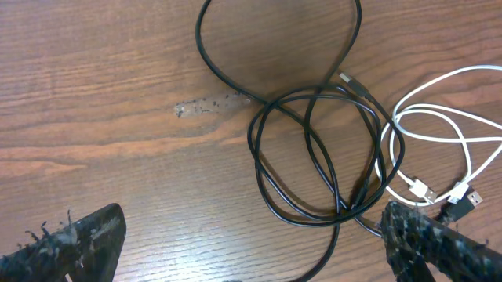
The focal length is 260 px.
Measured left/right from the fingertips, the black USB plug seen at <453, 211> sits 205 millimeters right.
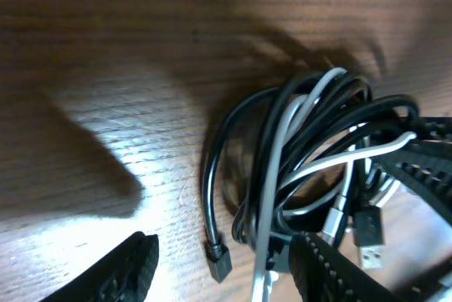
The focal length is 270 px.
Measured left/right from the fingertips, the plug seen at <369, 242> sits 80 millimeters right.
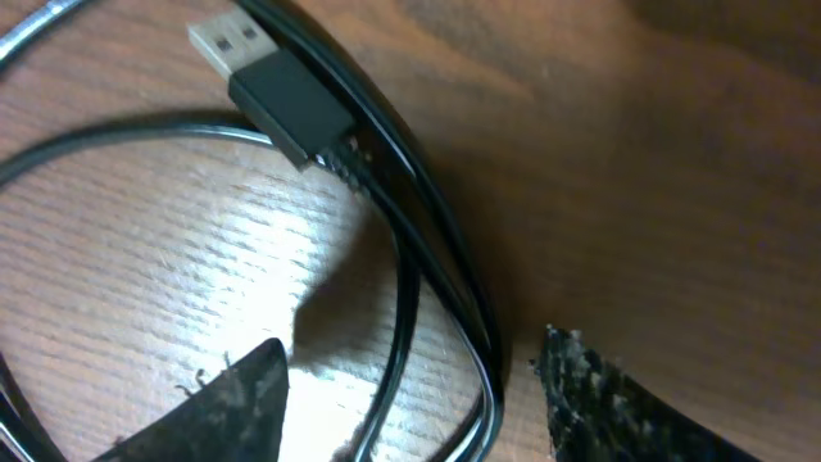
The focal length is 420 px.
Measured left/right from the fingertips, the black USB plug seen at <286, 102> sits 24 millimeters left.
